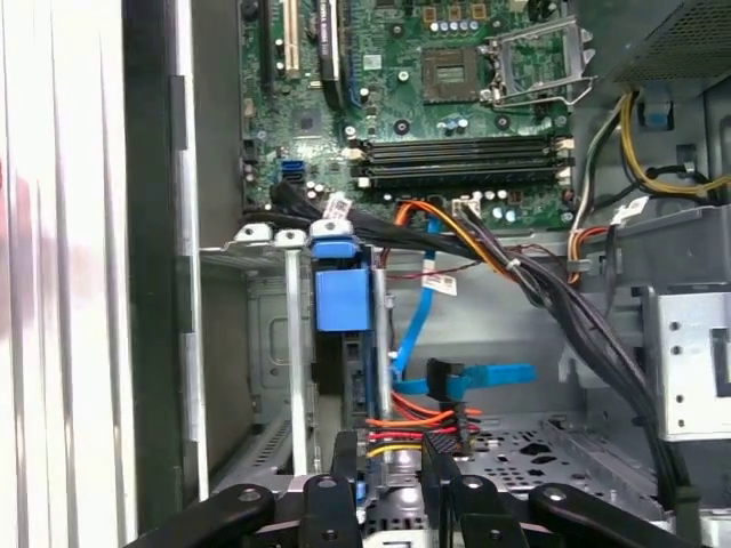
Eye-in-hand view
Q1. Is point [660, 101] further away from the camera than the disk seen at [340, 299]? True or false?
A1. true

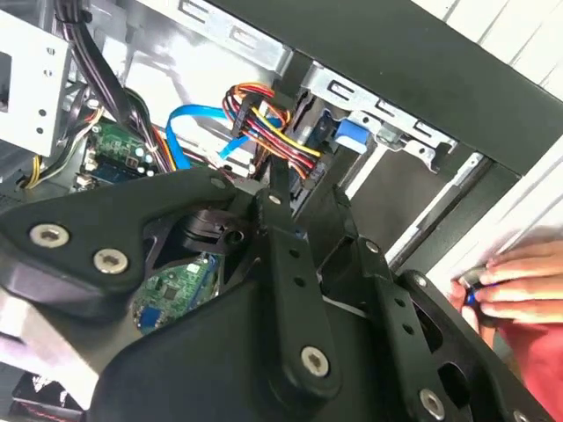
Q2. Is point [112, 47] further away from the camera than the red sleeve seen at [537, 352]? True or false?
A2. false

